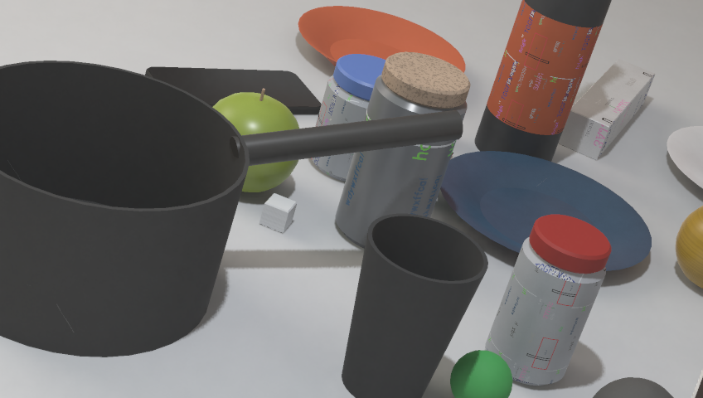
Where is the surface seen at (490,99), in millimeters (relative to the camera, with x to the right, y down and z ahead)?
(130, -93, 1356)

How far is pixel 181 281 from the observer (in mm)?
947

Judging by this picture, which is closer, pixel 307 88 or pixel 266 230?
pixel 266 230

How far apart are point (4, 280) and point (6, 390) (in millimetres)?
71

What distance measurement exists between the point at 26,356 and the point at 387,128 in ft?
0.991

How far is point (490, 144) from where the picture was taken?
135.5 cm

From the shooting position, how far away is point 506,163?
1327 millimetres

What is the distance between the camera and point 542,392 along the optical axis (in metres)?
1.044

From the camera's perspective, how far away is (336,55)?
146.5cm

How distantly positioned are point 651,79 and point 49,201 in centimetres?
84.3

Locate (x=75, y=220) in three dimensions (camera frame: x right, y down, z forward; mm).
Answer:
(-169, 13, 886)

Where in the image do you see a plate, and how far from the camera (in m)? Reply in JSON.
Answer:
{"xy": [535, 191], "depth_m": 1.314}

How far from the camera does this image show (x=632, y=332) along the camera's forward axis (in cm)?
115.0

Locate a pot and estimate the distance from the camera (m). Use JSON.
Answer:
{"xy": [138, 161], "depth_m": 1.081}

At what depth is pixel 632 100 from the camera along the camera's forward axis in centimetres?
147.6

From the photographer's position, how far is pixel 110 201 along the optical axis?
1.100 m

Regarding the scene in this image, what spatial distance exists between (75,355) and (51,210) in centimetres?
11.0

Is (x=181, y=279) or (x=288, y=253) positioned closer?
(x=181, y=279)

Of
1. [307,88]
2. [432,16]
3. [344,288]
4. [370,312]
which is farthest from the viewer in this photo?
[432,16]
